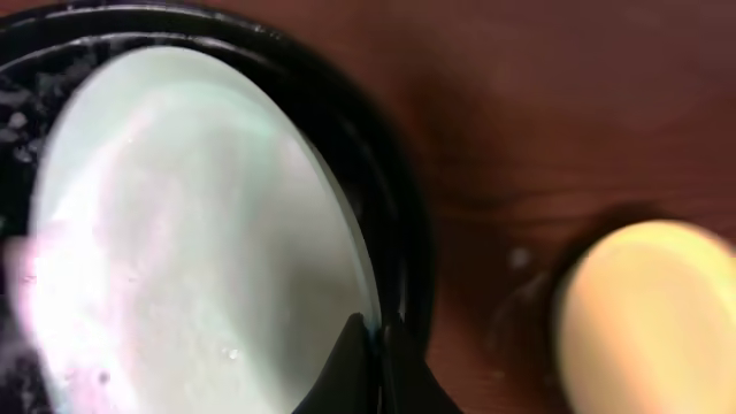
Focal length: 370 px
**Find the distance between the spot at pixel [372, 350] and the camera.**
81 mm

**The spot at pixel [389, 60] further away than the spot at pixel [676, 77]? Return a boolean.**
false

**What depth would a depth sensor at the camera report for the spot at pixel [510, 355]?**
271 mm

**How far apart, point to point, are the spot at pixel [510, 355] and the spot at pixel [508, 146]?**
163 mm

